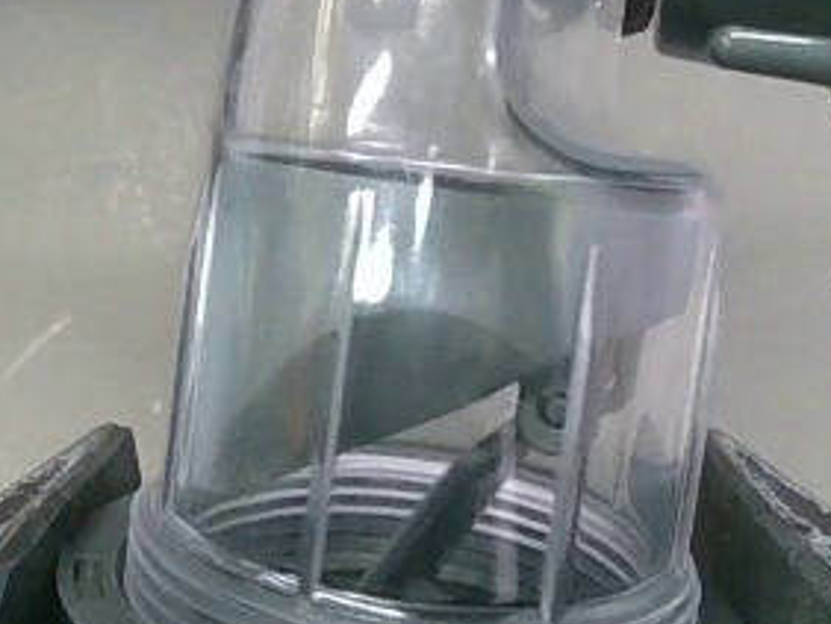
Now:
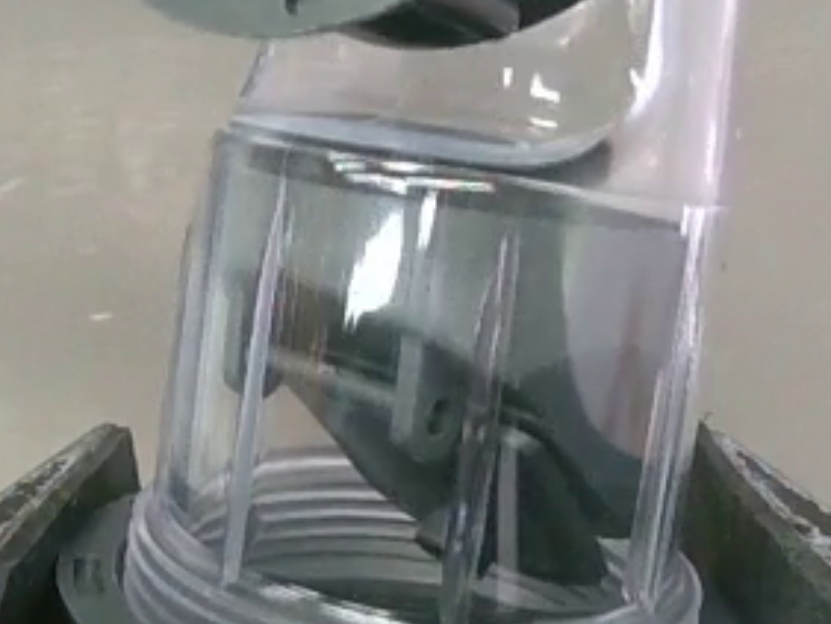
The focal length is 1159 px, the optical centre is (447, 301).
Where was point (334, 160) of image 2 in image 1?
moved
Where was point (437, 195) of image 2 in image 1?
moved
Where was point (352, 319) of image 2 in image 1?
moved
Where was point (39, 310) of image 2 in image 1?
hidden
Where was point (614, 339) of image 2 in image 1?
moved
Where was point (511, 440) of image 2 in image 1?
moved
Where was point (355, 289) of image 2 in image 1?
moved
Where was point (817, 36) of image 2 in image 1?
out of view
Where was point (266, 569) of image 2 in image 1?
moved
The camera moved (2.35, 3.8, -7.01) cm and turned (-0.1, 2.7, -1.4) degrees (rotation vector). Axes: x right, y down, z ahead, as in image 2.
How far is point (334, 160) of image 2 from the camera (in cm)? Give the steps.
Same point in image 1: it moved, so can't triangulate
Depth by eye: about 9.5 cm
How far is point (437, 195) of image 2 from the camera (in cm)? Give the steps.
Same point in image 1: it moved, so can't triangulate
Depth by eye: about 9.2 cm
